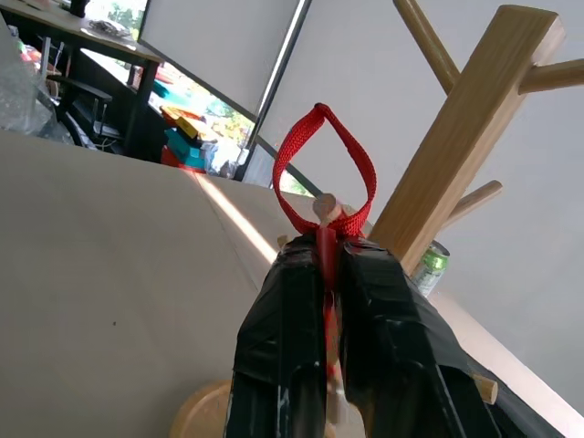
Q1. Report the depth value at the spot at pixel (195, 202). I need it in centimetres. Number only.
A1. 53.2

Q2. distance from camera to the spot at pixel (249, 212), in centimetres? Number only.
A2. 57.5

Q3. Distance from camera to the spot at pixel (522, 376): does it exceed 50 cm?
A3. yes

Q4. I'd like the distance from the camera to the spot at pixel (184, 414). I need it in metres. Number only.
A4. 0.229

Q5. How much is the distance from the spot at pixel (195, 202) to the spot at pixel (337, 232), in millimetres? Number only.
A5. 466

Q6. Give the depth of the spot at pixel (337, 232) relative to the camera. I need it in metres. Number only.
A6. 0.091

